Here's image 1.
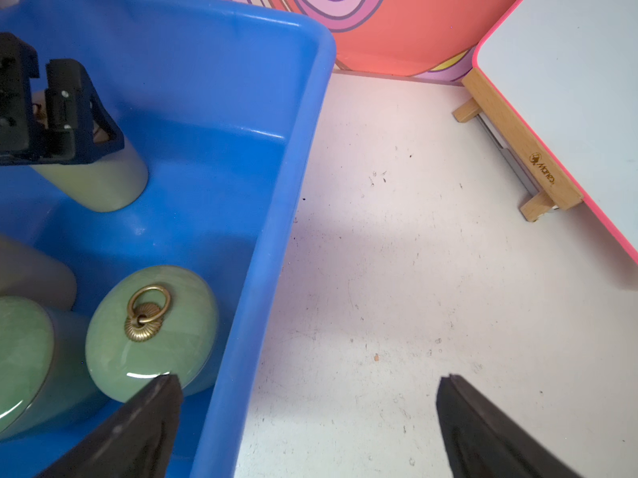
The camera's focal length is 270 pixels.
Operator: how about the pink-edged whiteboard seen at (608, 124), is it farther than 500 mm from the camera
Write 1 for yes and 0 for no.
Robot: 0
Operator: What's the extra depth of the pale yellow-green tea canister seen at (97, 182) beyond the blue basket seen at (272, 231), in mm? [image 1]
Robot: The gap is 94 mm.
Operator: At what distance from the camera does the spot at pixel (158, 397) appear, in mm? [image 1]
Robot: Estimated at 83 mm.
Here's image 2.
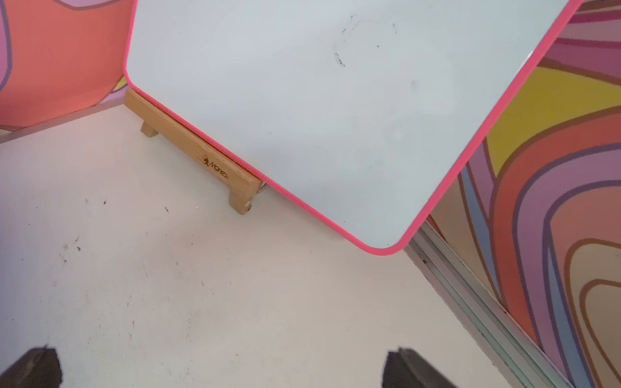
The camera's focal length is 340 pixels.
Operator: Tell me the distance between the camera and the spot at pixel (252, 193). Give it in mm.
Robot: Approximately 330 mm.
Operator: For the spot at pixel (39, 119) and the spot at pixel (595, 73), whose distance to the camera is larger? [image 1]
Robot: It's the spot at pixel (595, 73).
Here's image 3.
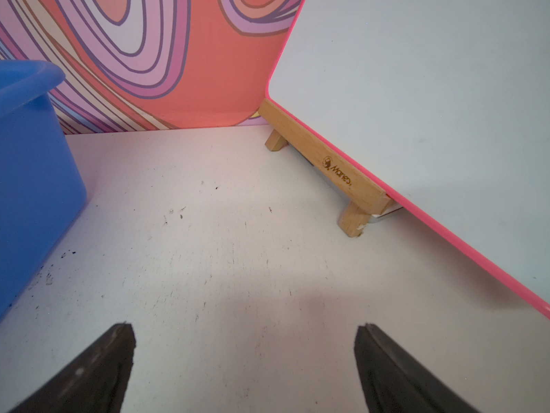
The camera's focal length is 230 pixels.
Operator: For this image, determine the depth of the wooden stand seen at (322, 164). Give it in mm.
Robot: Approximately 228 mm.
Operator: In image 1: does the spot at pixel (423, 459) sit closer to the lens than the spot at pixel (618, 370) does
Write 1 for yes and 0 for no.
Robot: 1
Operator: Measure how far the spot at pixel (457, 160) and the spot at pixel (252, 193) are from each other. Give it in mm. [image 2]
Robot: Around 170 mm, point to point.
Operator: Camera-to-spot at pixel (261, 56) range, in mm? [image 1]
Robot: Maybe 280 mm.
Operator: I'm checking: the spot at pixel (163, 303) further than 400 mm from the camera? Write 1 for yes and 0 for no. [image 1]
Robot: 0
